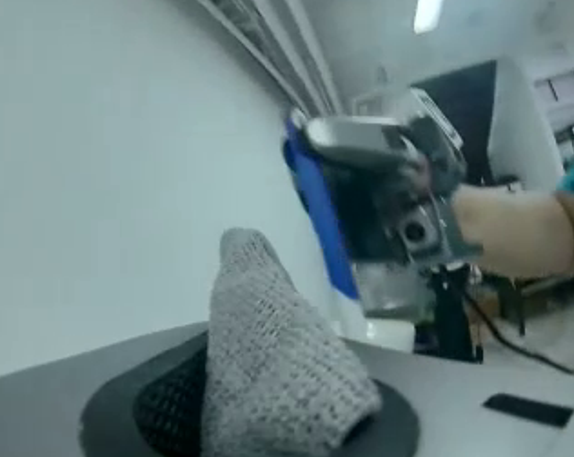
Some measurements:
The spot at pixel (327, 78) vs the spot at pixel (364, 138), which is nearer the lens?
the spot at pixel (364, 138)
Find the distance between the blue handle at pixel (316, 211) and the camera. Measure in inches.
approx. 6.8 inches
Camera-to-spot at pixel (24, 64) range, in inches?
approx. 13.8 inches
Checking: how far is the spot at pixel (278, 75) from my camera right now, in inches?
approx. 76.3 inches
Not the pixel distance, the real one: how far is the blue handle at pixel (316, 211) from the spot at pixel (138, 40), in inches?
approx. 39.1 inches
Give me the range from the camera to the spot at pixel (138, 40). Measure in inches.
approx. 28.4 inches
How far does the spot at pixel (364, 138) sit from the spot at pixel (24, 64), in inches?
approx. 27.2 inches
